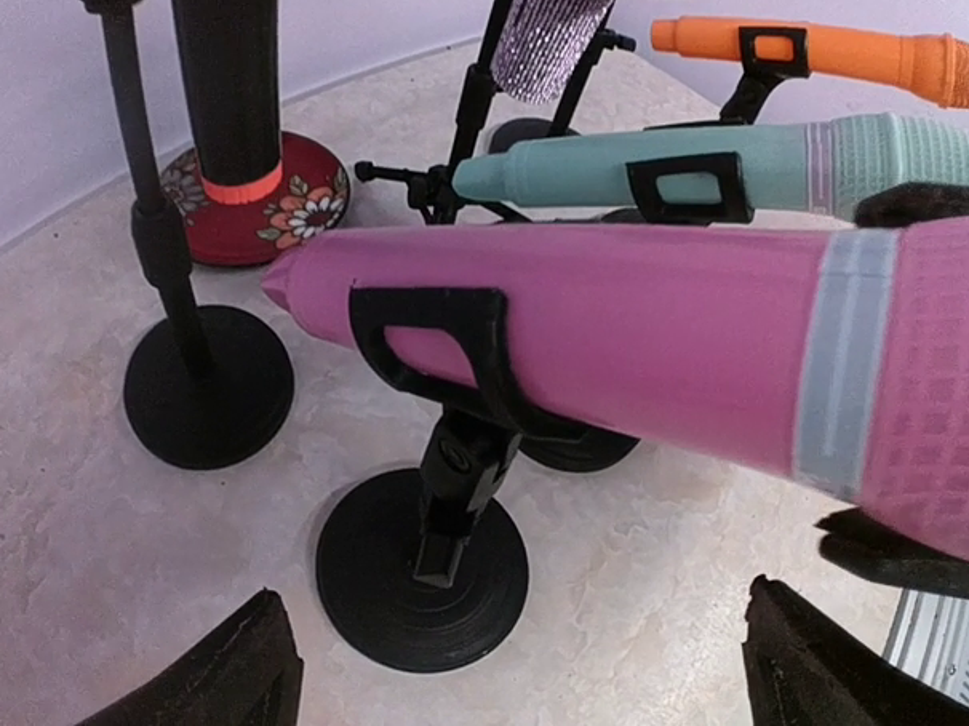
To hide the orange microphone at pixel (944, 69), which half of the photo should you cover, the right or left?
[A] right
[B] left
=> [A] right
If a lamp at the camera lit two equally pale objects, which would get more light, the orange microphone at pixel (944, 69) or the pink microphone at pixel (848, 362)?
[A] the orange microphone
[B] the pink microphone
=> [B] the pink microphone
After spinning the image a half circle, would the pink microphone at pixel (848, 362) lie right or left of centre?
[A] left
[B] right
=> [A] left
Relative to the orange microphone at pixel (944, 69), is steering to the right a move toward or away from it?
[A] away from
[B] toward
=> [B] toward
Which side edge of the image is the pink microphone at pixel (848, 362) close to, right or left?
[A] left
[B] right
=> [B] right
